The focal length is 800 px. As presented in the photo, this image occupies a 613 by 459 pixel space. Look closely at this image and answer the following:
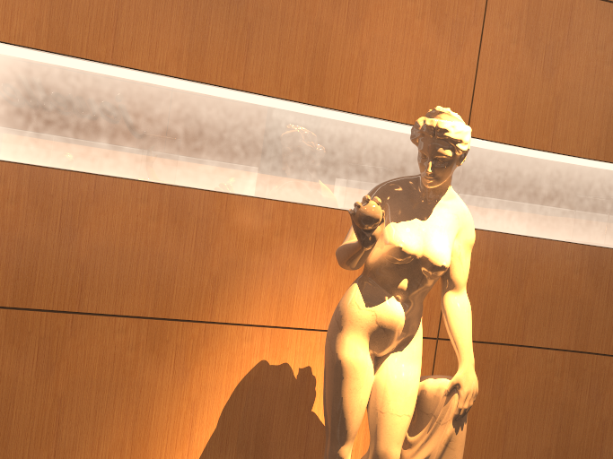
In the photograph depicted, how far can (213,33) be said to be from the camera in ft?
10.1

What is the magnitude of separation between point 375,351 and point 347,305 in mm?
199

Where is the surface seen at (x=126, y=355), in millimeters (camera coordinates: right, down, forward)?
(-678, 477, 3045)

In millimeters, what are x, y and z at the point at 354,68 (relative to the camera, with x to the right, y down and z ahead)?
(198, -668, 3300)

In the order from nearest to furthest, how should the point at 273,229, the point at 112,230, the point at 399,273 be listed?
the point at 399,273, the point at 112,230, the point at 273,229

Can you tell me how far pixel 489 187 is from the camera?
3594 mm

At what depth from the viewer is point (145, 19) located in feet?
9.77

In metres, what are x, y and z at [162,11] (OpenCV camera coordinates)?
(-0.53, -0.81, 3.00)

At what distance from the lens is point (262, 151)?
10.5 feet

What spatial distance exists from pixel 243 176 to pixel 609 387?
2.07 m

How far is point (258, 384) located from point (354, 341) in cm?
67

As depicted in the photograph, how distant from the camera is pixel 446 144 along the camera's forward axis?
263 cm

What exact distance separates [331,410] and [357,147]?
3.72ft

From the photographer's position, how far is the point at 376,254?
2.75 m

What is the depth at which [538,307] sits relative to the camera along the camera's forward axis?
146 inches

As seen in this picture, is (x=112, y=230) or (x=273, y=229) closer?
(x=112, y=230)

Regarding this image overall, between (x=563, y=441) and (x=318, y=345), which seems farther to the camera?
(x=563, y=441)

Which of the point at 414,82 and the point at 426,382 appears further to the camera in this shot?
the point at 414,82

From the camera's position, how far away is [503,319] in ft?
12.0

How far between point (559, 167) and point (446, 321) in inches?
50.3

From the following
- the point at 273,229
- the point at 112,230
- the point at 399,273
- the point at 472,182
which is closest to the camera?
the point at 399,273

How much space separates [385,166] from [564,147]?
0.92m

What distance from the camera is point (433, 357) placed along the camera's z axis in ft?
11.7
